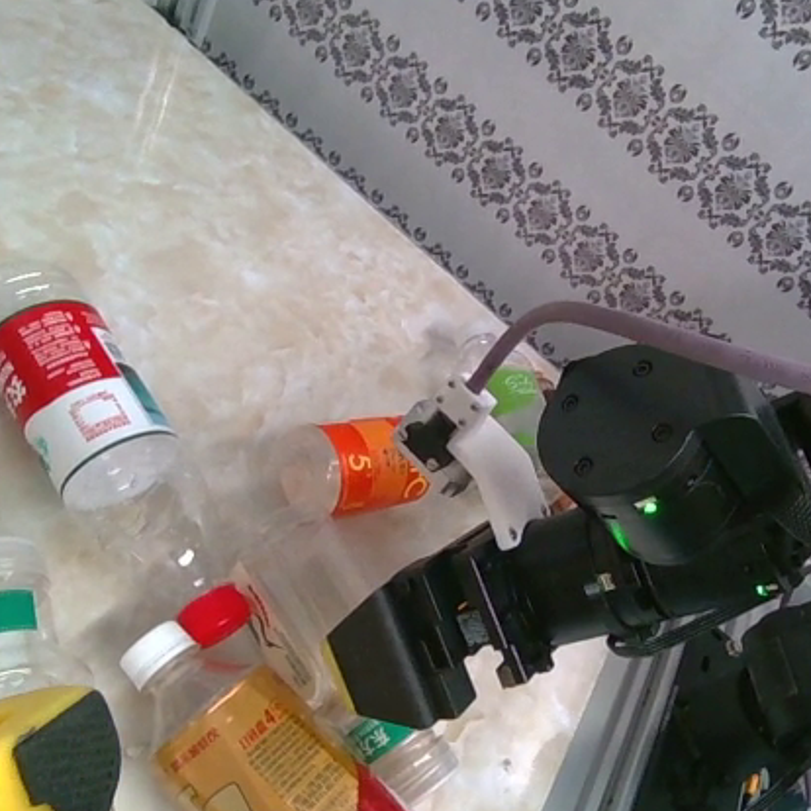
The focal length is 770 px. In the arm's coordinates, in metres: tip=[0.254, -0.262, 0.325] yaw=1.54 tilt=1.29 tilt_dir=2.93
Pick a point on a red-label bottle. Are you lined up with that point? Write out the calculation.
Red-label bottle: at (71, 394)
Spot straight below the gripper: below the picture
Error right in the picture ≈ -0.094 m
Error up in the picture ≈ 0.240 m
Picture right, in the arm's axes = (cos(yaw), sin(yaw)) = (cos(1.54), sin(1.54)) = (0.031, 1.000)
Picture up, in the arm's axes = (-sin(yaw), cos(yaw)) = (-1.000, 0.031)
Move = error right × picture right + error up × picture up = -0.094 × (0.031, 1.000) + 0.240 × (-1.000, 0.031) = (-0.243, -0.087) m
Target = tip + move = (0.254, -0.262) + (-0.243, -0.087) = (0.011, -0.349) m
Length of the move = √((-0.243)² + (-0.087)²) = 0.258 m
Lined up (within 0.02 m)? 0.258 ≥ 0.02, so no
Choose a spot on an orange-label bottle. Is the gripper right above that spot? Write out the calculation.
Orange-label bottle: at (357, 465)
Spot straight below the gripper: below the picture
Error right in the picture ≈ 0.054 m
Error up in the picture ≈ 0.266 m
Picture right, in the arm's axes = (cos(yaw), sin(yaw)) = (cos(1.54), sin(1.54)) = (0.031, 1.000)
Picture up, in the arm's axes = (-sin(yaw), cos(yaw)) = (-1.000, 0.031)
Move = error right × picture right + error up × picture up = 0.054 × (0.031, 1.000) + 0.266 × (-1.000, 0.031) = (-0.264, 0.062) m
Target = tip + move = (0.254, -0.262) + (-0.264, 0.062) = (-0.010, -0.200) m
Length of the move = √((-0.264)² + 0.062²) = 0.271 m
Lined up (within 0.02 m)? 0.271 ≥ 0.02, so no
